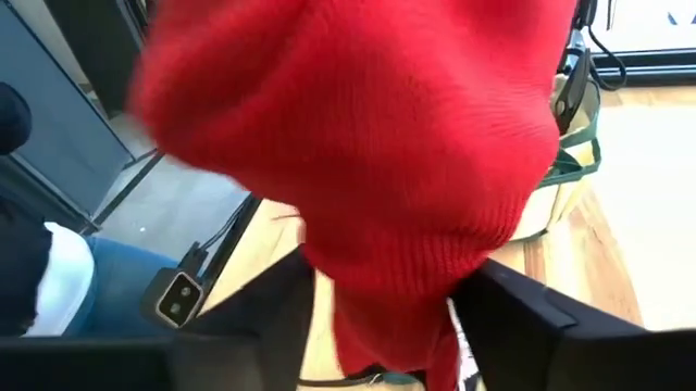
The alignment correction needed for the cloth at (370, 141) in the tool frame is 0.3 in left and 1.7 in up.
